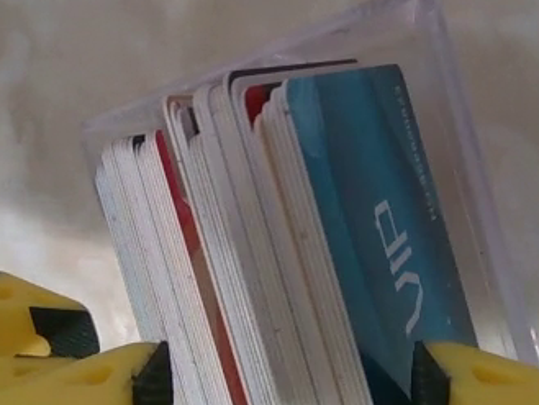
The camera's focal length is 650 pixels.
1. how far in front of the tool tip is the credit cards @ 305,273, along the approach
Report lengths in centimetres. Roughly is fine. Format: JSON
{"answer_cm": 1}
